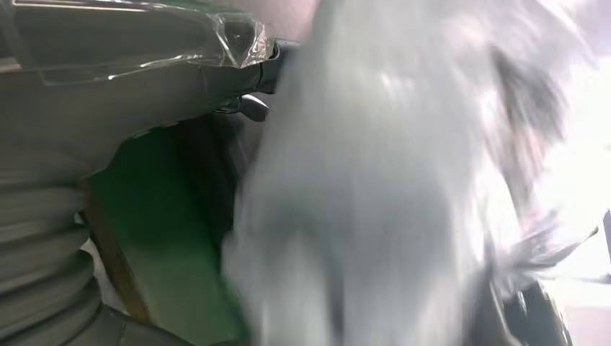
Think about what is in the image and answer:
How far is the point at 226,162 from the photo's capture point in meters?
0.19

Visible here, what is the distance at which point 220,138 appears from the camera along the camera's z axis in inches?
7.34

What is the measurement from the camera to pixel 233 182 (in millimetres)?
191

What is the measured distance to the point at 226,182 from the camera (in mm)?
191

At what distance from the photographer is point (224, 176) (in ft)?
0.62

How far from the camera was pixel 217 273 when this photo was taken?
0.707ft
